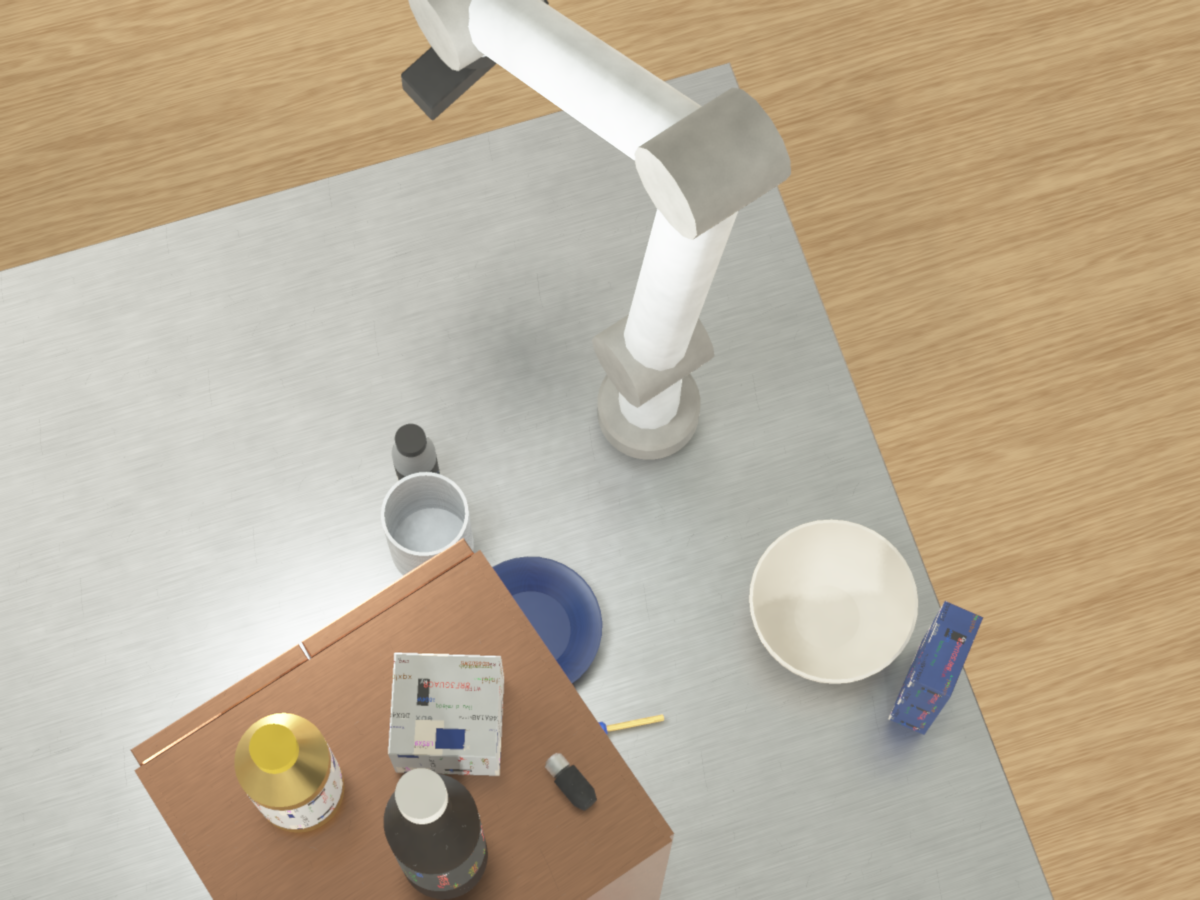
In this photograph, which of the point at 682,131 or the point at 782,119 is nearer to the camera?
the point at 682,131

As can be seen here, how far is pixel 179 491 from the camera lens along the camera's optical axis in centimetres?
224.3

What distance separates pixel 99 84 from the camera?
341.9 cm

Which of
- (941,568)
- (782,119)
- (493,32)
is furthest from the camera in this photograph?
(782,119)

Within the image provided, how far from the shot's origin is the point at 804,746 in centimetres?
216.0

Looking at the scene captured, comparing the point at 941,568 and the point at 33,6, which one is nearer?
the point at 941,568

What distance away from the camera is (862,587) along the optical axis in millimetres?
2205

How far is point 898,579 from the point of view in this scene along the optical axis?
2.172 meters

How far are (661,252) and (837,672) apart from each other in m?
0.563

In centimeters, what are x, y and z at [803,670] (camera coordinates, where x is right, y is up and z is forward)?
(19.8, -21.4, 215.2)

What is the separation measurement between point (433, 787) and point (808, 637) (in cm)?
93.8

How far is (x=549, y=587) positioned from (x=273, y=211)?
0.509m

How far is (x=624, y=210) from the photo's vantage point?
2349 millimetres

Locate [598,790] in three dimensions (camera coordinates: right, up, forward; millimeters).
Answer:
(-1, -236, 1538)

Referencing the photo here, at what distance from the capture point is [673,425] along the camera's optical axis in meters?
2.232

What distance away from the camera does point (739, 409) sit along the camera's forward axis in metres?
2.276

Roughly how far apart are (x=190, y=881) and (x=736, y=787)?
0.531m
